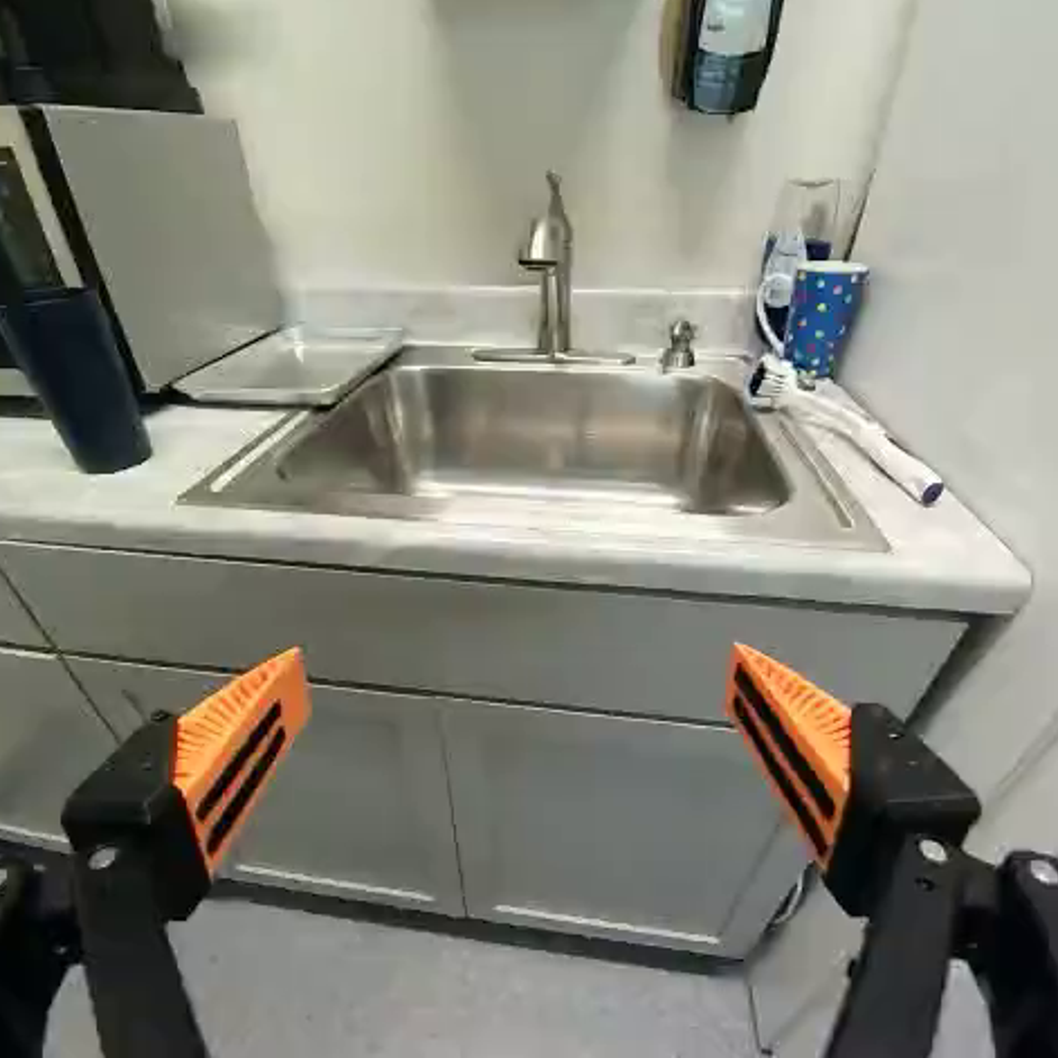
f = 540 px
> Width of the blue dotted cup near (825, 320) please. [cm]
about 8.0 centimetres
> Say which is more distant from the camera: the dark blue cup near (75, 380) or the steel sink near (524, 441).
the steel sink
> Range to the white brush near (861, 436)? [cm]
about 57.2 centimetres
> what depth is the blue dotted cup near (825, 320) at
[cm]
about 71.7 centimetres
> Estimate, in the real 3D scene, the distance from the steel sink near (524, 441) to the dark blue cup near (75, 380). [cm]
about 57.9 centimetres
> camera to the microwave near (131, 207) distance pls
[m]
about 0.613 metres
